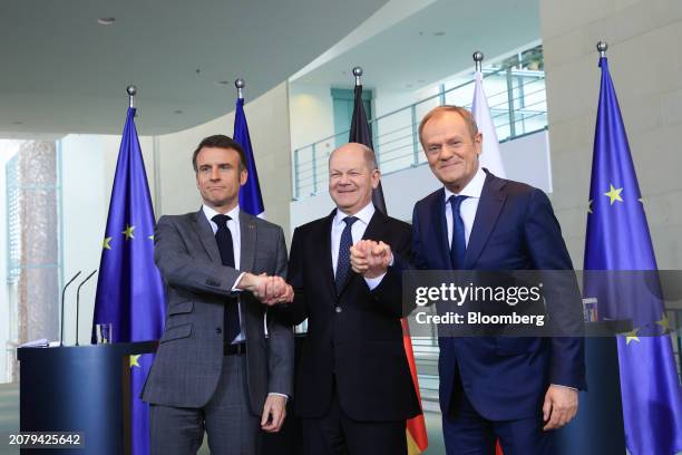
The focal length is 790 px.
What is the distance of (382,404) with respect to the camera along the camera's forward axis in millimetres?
2486

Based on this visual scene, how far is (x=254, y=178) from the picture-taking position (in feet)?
17.8

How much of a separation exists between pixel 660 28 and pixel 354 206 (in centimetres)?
481

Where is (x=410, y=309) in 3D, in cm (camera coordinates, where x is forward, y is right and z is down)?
(205, 18, 21)

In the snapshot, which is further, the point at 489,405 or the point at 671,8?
the point at 671,8

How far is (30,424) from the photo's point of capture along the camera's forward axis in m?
3.63

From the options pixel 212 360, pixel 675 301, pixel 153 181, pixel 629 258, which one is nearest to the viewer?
pixel 212 360

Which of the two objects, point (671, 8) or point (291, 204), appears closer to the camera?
point (671, 8)

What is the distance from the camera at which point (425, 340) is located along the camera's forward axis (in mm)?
2244

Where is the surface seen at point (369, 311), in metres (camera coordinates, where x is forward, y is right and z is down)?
(2.56, 0.09, 0.27)

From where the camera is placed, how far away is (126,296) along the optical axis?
5.24 metres

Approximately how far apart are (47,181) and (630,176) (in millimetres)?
15482

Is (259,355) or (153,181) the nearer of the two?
(259,355)

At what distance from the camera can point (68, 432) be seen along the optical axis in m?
3.61

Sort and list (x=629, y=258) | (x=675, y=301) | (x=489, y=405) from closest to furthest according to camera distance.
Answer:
1. (x=489, y=405)
2. (x=675, y=301)
3. (x=629, y=258)

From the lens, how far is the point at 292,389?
2666mm

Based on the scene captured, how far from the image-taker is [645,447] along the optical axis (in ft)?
13.9

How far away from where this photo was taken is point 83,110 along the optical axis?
322 inches

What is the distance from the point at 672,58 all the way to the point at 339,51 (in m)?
8.09

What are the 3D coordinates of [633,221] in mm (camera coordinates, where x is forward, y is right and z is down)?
(4539, 1691, -35)

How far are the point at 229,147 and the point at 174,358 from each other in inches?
29.0

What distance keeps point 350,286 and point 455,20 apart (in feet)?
31.8

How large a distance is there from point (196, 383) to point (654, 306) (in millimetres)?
2675
